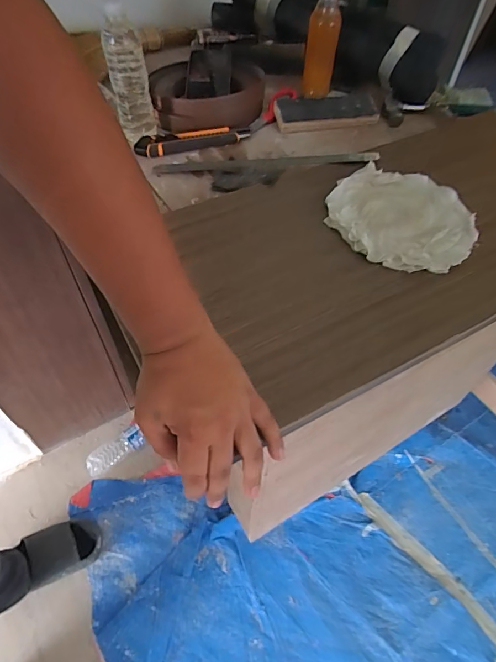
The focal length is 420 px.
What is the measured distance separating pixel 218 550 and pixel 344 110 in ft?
3.16

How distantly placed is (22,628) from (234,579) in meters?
0.46

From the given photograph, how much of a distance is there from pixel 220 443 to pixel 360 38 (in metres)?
0.74

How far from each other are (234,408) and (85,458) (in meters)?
0.94

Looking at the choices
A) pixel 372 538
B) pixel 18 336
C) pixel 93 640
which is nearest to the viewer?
pixel 18 336

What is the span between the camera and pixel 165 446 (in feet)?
1.13

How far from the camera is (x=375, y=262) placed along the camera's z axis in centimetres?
49.5

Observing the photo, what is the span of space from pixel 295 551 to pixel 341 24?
3.504ft

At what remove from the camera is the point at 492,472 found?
3.674 ft

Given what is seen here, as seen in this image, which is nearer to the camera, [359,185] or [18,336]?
[359,185]

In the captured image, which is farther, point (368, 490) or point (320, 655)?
point (368, 490)

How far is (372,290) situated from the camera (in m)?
0.47

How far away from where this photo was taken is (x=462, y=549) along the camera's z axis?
1.01m

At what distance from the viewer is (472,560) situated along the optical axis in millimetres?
998

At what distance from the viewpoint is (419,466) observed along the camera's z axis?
1.12m

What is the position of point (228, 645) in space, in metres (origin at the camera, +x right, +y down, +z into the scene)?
(-0.041, 0.670, 0.890)

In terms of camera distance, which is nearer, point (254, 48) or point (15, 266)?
point (15, 266)

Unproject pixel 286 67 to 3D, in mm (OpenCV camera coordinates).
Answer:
(74, -506, 802)

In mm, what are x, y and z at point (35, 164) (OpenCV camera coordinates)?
(-130, -102, 256)

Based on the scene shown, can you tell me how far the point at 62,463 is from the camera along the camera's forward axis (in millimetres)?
1101

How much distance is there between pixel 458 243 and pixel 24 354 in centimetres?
78.3

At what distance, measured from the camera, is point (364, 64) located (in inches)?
29.61

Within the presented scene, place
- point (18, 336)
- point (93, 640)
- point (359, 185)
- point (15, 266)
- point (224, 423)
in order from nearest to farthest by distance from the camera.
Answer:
1. point (224, 423)
2. point (359, 185)
3. point (15, 266)
4. point (18, 336)
5. point (93, 640)
